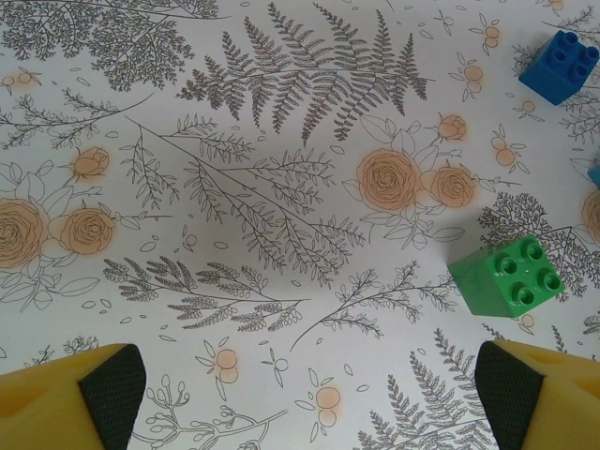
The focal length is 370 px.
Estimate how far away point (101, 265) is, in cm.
19.8
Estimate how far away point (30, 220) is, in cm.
19.9
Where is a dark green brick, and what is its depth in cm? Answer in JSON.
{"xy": [506, 277], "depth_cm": 17.7}
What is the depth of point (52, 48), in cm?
22.0
